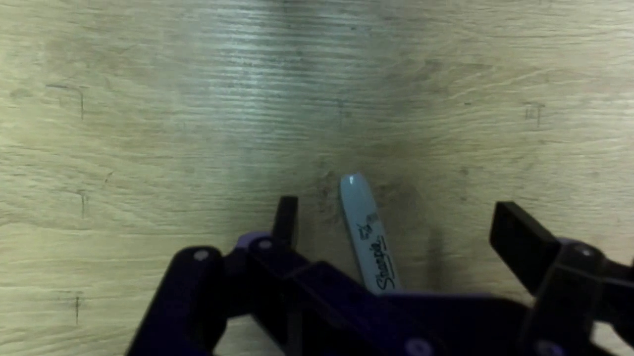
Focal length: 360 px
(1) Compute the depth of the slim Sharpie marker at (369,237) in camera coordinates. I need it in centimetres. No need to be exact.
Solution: I'd estimate 22 cm.
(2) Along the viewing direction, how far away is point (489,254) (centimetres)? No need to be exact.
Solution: Close to 24 cm.
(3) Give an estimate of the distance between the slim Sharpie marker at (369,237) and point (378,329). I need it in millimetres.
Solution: About 148 mm.
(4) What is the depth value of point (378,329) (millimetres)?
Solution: 73 mm or so.
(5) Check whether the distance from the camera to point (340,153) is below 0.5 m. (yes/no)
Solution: yes
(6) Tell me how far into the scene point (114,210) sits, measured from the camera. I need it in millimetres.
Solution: Somewhere near 226 mm.
